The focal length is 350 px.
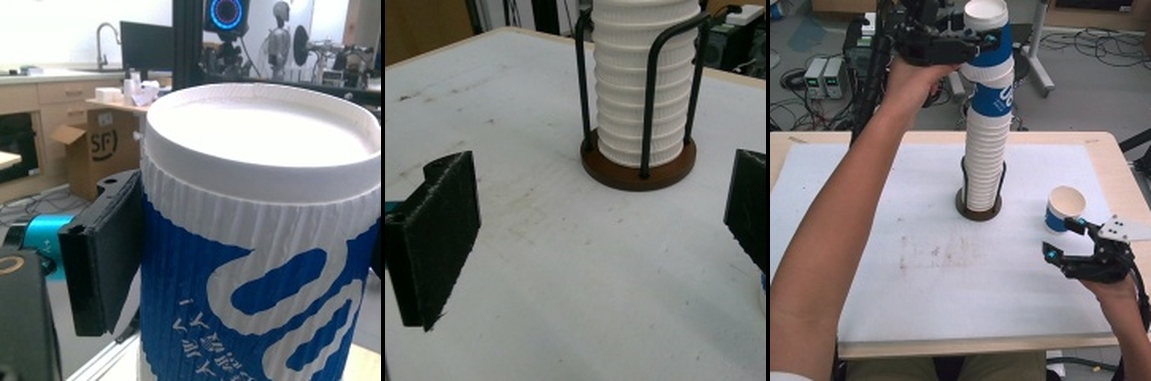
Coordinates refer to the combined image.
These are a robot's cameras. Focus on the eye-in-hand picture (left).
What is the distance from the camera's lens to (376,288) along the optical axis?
1.693m

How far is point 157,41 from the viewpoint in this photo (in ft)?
8.818

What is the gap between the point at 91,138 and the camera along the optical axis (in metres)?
2.381

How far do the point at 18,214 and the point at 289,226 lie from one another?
2.556m

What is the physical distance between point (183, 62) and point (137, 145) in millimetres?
1474

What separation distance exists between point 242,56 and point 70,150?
172.7 centimetres

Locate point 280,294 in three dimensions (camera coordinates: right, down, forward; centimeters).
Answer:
(1.7, 2.0, 6.5)

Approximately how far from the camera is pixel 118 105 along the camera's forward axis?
2086 mm

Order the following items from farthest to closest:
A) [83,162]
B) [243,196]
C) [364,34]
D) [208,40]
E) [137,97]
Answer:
[364,34], [83,162], [137,97], [208,40], [243,196]

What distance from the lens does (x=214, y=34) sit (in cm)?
109.3

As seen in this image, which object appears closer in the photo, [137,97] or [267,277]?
[267,277]

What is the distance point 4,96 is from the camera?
231.1 cm

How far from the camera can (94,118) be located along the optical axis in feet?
7.720

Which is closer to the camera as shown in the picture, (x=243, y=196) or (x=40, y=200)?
(x=243, y=196)

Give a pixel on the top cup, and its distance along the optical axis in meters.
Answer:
(258, 238), 0.062 meters

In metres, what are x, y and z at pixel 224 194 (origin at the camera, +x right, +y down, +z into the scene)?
(0.006, 0.001, 0.062)

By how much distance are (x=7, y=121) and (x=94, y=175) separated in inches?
25.53

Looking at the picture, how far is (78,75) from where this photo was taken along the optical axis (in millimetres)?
2678
